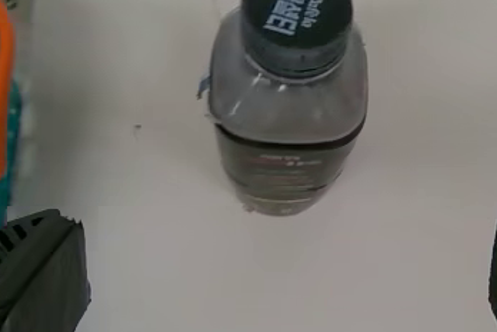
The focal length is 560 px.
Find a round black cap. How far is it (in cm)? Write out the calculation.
Location: (296, 3)
Opposite edges: (242, 18), (352, 18)
Apparent size = 352 - 242 = 110 px
Actual size: about 3.8 cm
Depth = focal length * actual size / apparent size = 560 * 3.8 / 110 = 19.3 cm
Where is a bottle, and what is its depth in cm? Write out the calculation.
Location: (287, 98)
Opposite edges: (209, 87), (366, 87)
Apparent size = 366 - 209 = 157 px
Actual size: about 6.4 cm
Depth = focal length * actual size / apparent size = 560 * 6.4 / 157 = 22.8 cm
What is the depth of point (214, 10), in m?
0.38
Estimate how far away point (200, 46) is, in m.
0.37
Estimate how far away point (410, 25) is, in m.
0.39
